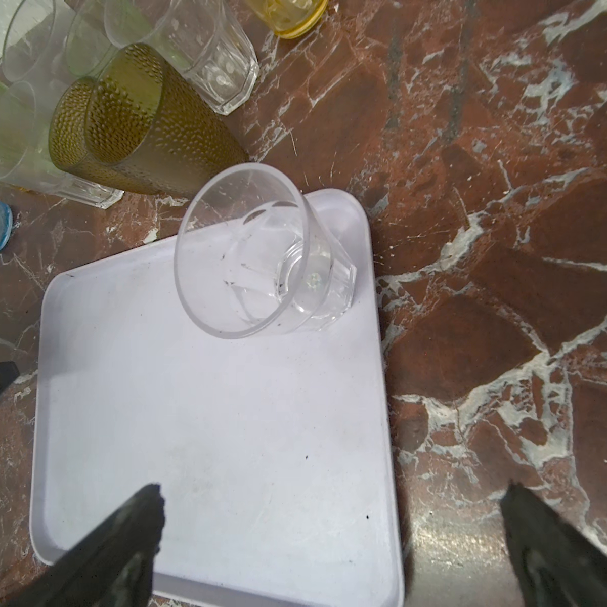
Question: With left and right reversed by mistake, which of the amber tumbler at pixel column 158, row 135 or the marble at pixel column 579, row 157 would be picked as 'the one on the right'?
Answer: the amber tumbler

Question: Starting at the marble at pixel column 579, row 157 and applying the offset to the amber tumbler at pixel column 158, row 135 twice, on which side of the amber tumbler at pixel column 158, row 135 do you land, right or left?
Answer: left

